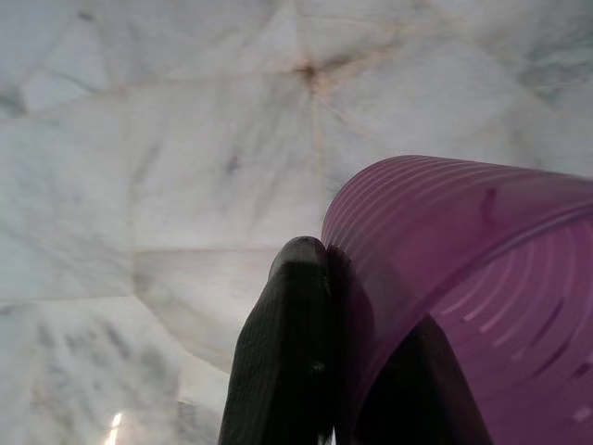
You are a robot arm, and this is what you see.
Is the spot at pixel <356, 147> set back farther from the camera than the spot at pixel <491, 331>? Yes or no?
yes
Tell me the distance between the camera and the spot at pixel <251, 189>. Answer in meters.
0.721 m
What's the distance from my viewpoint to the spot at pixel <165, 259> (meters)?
0.767 m
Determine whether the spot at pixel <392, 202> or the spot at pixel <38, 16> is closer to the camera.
the spot at pixel <392, 202>
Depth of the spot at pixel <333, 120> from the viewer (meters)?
0.684 m
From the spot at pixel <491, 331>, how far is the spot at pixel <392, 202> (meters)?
0.071 m
